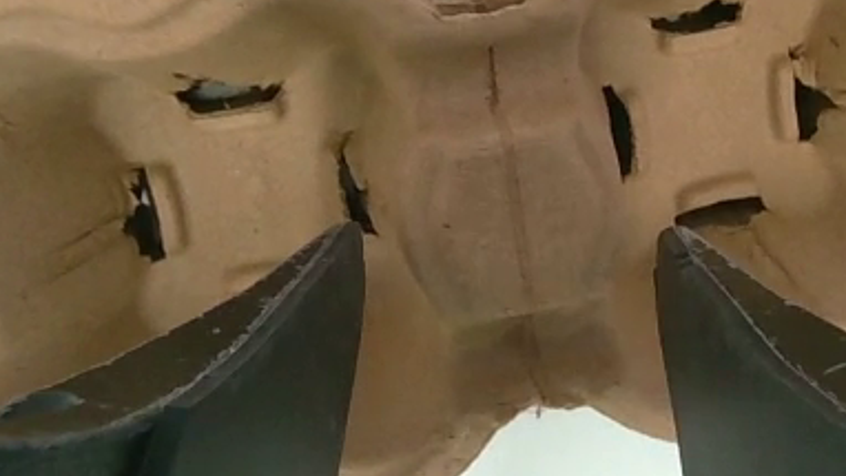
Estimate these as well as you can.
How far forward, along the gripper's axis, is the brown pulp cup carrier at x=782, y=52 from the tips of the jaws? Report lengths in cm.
Around 5.3 centimetres to go.
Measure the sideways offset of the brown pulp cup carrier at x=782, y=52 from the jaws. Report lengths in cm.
Roughly 5.9 centimetres to the right for the brown pulp cup carrier at x=782, y=52.
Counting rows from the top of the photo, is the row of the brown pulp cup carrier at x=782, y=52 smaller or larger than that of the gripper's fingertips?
The row number is smaller for the brown pulp cup carrier at x=782, y=52.
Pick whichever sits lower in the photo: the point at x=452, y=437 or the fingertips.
The point at x=452, y=437 is lower in the photo.
